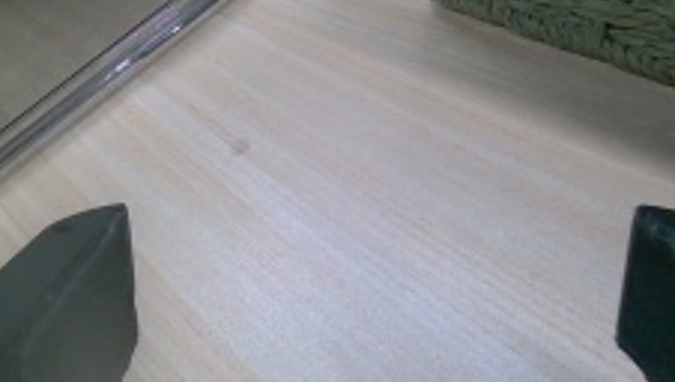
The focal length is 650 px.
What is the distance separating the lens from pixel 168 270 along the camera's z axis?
0.567 feet

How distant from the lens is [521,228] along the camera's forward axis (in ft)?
0.491

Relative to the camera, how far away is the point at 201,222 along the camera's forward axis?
18.0 centimetres

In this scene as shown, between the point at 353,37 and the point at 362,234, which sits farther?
the point at 353,37

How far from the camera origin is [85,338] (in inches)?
3.15

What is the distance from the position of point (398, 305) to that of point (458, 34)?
0.302 ft

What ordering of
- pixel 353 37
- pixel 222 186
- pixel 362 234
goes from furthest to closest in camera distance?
pixel 353 37, pixel 222 186, pixel 362 234

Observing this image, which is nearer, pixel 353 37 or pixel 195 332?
pixel 195 332

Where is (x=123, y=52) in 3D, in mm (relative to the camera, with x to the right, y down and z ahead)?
(-78, -51, 234)

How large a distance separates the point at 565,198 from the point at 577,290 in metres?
0.024

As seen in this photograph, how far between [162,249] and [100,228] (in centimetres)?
9.1

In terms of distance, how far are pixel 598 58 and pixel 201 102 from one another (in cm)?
12.1

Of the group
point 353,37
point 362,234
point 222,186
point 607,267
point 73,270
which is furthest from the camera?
point 353,37

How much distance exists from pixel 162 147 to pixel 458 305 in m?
0.110

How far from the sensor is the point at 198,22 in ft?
0.800

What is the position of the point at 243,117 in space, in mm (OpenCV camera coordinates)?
(-30, -23, 203)

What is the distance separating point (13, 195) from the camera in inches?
8.34

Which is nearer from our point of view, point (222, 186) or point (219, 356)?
point (219, 356)

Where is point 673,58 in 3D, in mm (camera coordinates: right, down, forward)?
(79, -31, 155)

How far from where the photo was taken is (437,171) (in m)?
0.167

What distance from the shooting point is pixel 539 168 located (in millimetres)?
158

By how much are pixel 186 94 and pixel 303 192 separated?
0.068 metres

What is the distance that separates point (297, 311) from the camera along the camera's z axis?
6.03 inches
